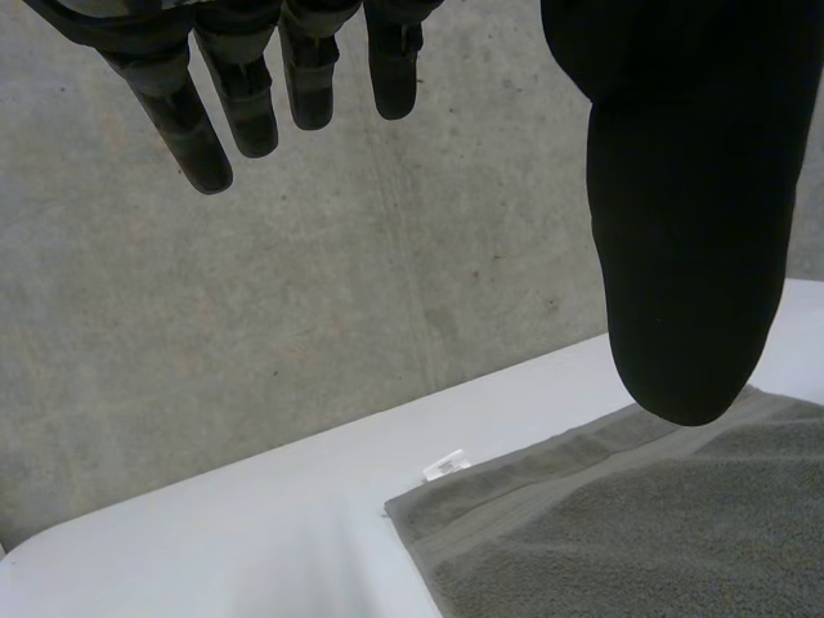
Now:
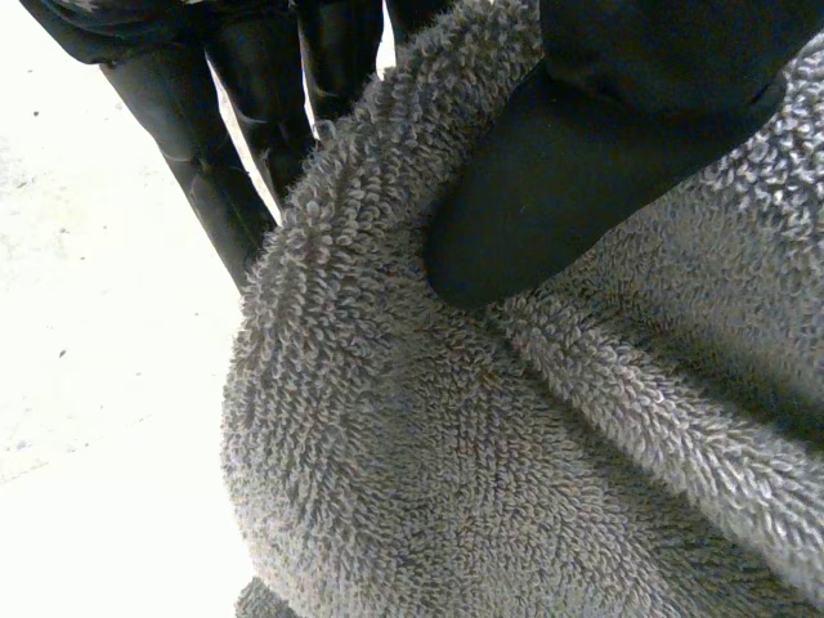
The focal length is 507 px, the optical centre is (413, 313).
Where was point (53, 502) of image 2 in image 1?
[269, 487]
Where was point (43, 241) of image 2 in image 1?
[275, 290]
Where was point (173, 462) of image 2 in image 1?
[354, 472]
